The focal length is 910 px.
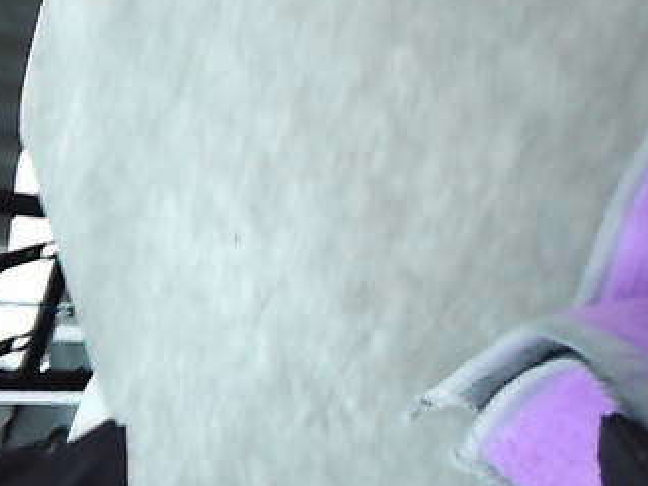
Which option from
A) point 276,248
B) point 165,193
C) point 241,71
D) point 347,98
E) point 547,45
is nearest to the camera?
point 547,45

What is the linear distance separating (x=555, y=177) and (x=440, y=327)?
5.8 centimetres

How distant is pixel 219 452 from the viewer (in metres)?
0.376

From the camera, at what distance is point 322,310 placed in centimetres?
31.7

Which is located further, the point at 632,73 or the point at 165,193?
the point at 165,193

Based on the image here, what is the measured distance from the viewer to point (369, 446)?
0.930ft

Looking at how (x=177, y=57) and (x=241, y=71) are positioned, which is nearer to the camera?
(x=241, y=71)

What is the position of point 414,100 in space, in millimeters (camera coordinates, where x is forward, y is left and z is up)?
(284, -28, 45)

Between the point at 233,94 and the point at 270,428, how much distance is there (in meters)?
0.151

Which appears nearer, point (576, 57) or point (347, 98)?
point (576, 57)

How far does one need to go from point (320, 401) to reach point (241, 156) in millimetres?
124

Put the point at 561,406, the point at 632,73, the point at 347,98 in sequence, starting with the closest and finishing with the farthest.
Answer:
the point at 561,406
the point at 632,73
the point at 347,98

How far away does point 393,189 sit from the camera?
0.944 feet

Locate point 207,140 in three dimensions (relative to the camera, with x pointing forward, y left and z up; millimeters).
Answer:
(425, 54, 47)

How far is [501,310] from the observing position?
23.9cm

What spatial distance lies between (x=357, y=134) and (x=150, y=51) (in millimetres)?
238

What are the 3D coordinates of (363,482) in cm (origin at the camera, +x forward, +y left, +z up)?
(28.5, -1.2, -7.4)

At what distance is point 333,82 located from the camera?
1.080 ft

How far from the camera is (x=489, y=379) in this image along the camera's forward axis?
0.636 feet

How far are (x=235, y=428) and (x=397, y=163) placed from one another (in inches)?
5.47

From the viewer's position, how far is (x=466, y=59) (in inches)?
10.32

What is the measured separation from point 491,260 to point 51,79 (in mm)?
540

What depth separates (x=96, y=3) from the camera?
0.623 m
